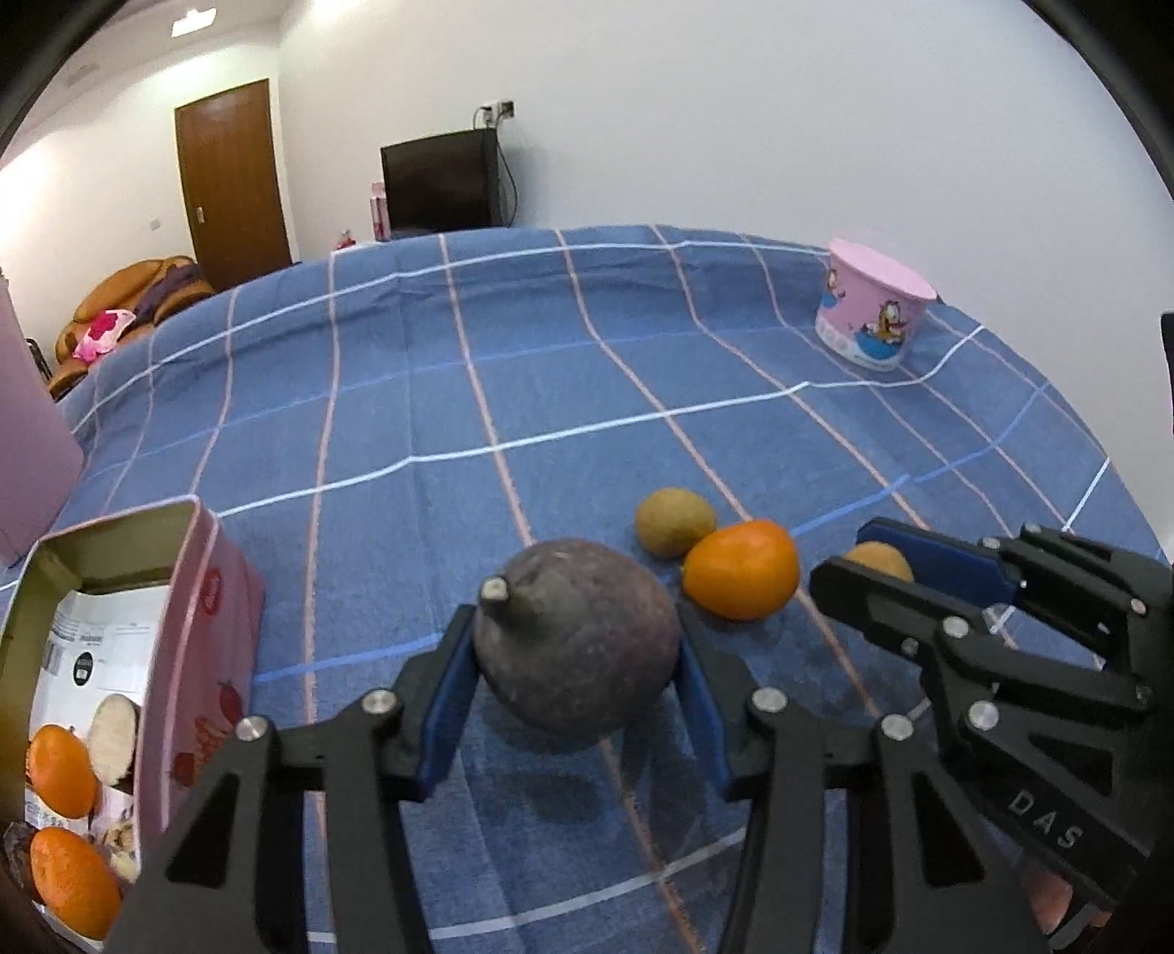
For the quickest grab of the pink tin at pixel (874, 299), should the gripper parked at the left or right edge of the picture be used?
Options: left | right
=> right
If a photographer sorted just the dark purple fruit at pixel (577, 637) and the glossy orange at pixel (743, 571) into near and far layers, would the dark purple fruit at pixel (577, 637) go in the foreground or the background?
Options: the foreground | the background
=> the foreground
If the arm drove the camera straight at either of the dark purple fruit at pixel (577, 637) or the glossy orange at pixel (743, 571) at the same speed, which would leave less time to stop before impact?
Options: the glossy orange | the dark purple fruit
=> the dark purple fruit
